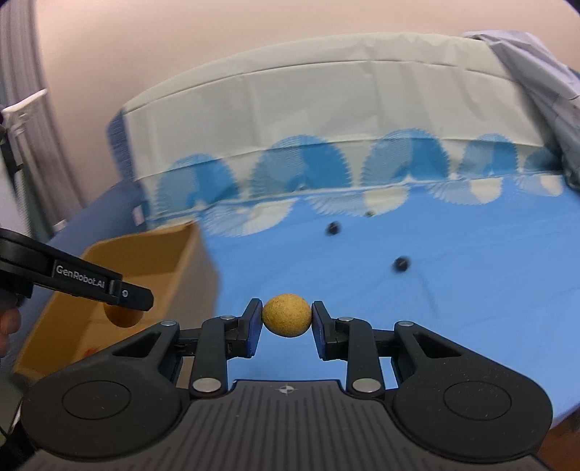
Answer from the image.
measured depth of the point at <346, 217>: 0.616 m.
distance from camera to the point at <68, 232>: 0.527 m.
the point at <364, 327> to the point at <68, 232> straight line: 0.735 m.
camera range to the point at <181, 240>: 0.486 m.
